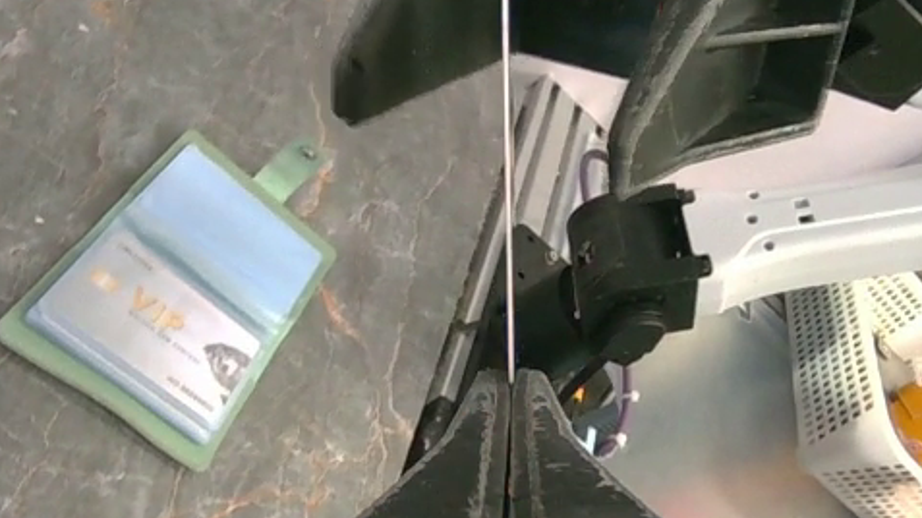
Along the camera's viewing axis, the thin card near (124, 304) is 371mm out.
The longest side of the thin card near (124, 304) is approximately 88mm.
